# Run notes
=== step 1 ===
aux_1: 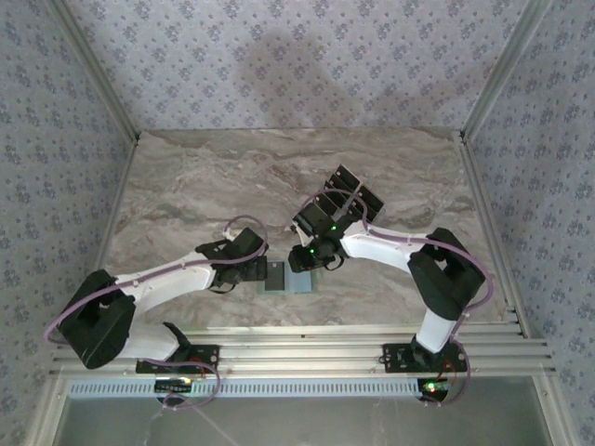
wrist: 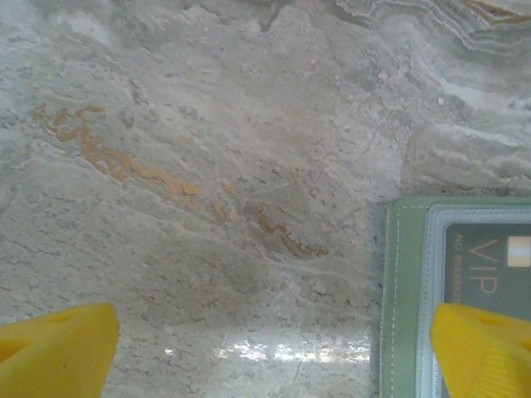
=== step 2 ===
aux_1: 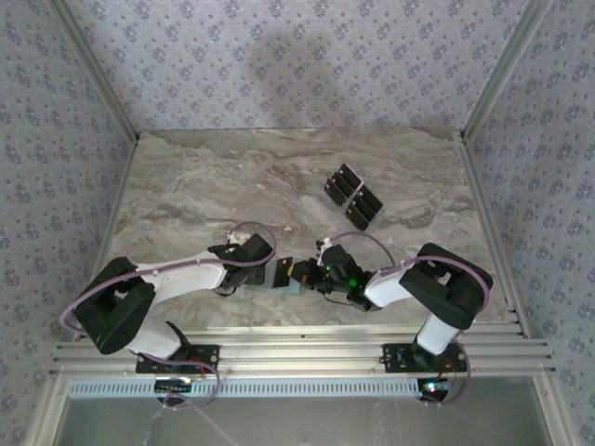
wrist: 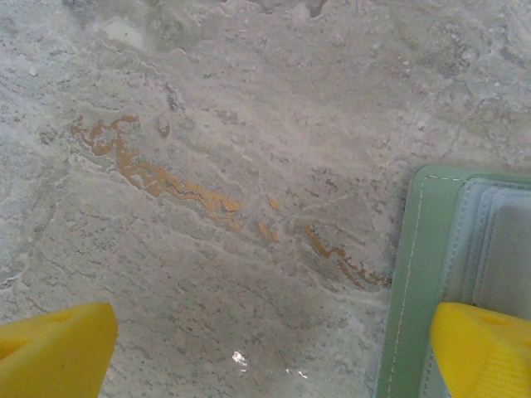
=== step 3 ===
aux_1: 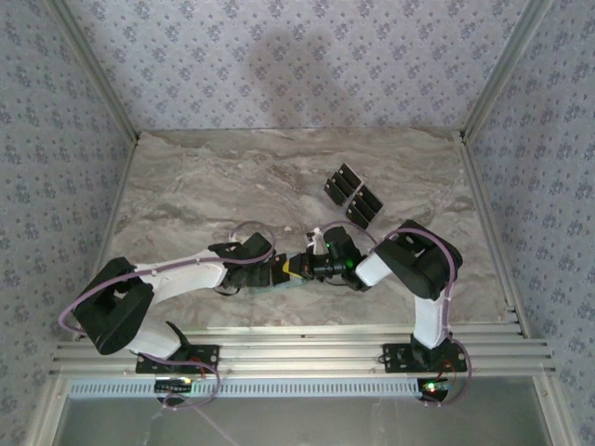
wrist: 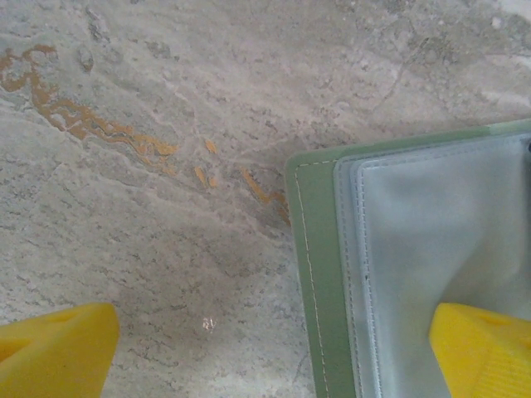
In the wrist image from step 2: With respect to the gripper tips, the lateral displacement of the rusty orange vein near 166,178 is four centimetres left.
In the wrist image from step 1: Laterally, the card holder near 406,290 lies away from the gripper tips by five centimetres right.
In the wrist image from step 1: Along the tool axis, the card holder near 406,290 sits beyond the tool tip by two centimetres.
